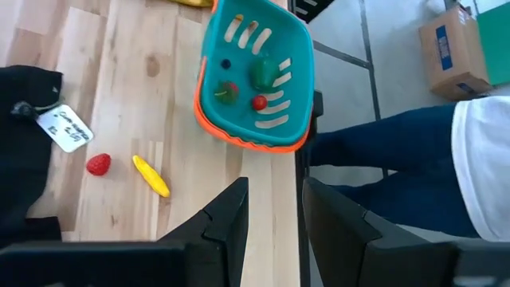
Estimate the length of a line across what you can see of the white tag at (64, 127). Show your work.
Real span: about 3.7 cm
Edge pixels: (53, 139), (77, 116)
Span in pixels = sqrt((77 - 53)^2 + (139 - 116)^2) = 33 px
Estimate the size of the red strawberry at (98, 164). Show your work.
Real span: about 2.4 cm
Edge pixels: (98, 155), (98, 175)
Span in pixels = 175 - 155 = 20 px
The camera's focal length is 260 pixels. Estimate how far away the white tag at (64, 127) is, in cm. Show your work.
Depth = focal length * real span / span in pixels = 260 * 3.7 / 33 = 29.2 cm
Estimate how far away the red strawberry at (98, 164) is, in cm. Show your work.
Depth = focal length * real span / span in pixels = 260 * 2.4 / 20 = 31.2 cm
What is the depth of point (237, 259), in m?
0.075
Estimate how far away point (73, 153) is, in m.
0.302
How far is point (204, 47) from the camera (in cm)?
33.5
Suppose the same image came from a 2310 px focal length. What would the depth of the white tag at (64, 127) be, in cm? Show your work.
Depth = focal length * real span / span in pixels = 2310 * 3.7 / 33 = 259.0 cm
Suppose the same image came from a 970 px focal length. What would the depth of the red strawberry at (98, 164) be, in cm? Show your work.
Depth = focal length * real span / span in pixels = 970 * 2.4 / 20 = 116.4 cm
